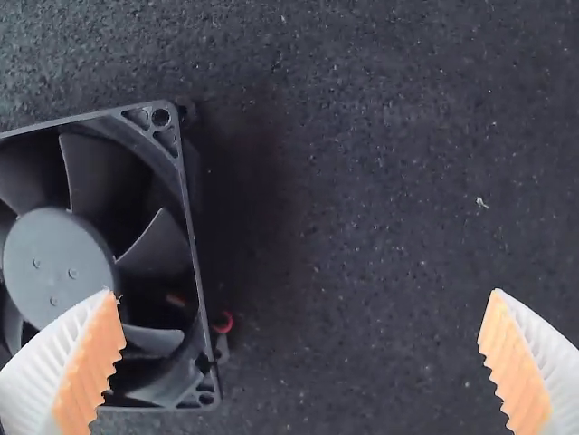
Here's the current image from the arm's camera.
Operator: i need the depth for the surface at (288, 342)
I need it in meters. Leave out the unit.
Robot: 0.176
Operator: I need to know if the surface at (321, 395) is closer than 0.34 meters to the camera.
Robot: yep
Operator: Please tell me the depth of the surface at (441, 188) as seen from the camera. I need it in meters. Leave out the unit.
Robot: 0.161
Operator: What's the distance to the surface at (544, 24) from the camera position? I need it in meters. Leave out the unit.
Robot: 0.144
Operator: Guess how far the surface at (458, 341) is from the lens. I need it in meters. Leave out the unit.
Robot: 0.179
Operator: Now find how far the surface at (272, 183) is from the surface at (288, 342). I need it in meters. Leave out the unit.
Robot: 0.058
